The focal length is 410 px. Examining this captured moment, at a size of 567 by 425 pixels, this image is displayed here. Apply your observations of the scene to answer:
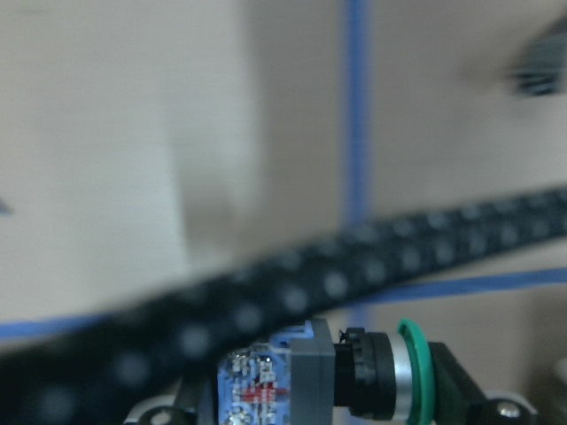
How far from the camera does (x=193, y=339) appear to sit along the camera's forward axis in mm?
161

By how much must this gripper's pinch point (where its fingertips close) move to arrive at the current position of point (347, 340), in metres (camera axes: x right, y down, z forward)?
(0.009, -0.013, -0.016)

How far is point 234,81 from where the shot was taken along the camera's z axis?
0.22 metres

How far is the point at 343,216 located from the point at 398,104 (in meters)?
0.07

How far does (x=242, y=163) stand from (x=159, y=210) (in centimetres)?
5.4

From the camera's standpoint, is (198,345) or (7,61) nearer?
(198,345)

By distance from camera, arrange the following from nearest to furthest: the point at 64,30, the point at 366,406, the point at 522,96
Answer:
1. the point at 366,406
2. the point at 64,30
3. the point at 522,96

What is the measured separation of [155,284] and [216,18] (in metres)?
0.15

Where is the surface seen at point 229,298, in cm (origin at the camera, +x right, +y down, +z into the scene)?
(-2.4, 3.6, 17.4)

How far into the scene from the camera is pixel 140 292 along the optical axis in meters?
0.24

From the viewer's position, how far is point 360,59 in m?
0.22

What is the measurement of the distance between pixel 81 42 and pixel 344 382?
205 millimetres

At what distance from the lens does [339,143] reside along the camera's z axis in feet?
0.77

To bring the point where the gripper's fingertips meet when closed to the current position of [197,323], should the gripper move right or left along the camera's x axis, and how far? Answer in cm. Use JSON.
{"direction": "left", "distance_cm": 4.8}

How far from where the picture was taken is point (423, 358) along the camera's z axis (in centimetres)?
13.4

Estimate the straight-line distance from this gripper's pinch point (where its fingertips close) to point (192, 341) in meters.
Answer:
0.05

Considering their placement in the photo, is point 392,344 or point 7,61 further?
point 7,61

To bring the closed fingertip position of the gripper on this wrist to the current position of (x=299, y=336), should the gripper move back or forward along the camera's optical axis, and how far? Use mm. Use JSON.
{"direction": "back", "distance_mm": 22}

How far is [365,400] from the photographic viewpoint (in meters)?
0.13

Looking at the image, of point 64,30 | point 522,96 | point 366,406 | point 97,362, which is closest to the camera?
point 366,406

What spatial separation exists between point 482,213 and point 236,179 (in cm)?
14.8

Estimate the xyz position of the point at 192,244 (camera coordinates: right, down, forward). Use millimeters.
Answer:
(-54, 18, 240)

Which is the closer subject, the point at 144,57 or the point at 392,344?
the point at 392,344

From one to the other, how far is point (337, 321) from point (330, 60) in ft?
0.50

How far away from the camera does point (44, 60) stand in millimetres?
212

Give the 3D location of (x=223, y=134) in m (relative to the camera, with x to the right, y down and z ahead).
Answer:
(-0.034, -0.044, 0.227)

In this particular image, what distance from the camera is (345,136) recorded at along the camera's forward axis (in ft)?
0.76
